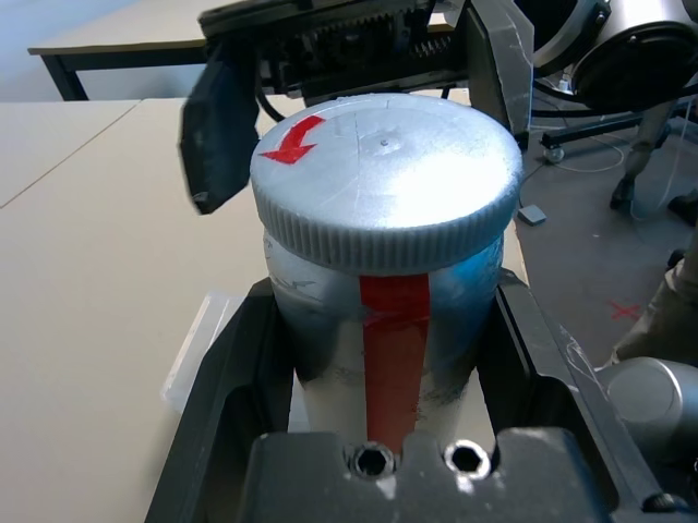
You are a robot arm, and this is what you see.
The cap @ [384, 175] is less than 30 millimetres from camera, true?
nope

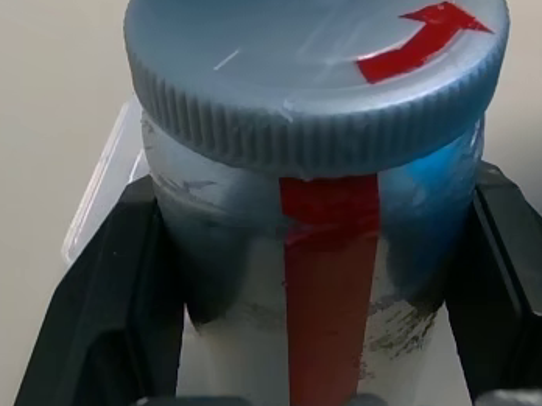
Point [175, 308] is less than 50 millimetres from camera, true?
nope

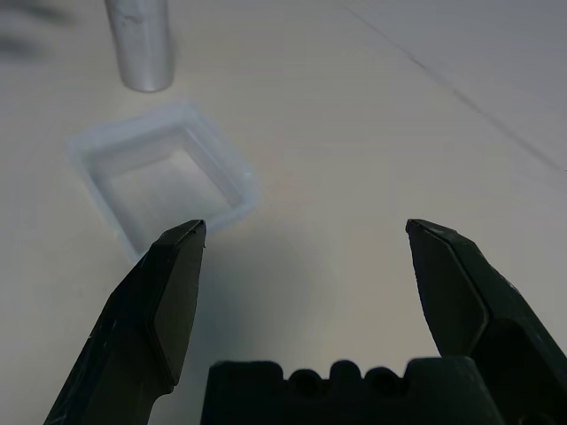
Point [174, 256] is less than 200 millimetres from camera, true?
yep

